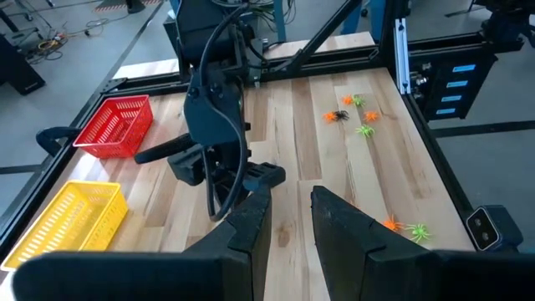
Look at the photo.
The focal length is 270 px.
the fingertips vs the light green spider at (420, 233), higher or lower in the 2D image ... higher
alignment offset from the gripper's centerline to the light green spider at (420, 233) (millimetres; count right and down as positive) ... [200, 177]
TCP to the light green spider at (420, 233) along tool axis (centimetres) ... 22
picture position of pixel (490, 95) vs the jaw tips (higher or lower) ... higher
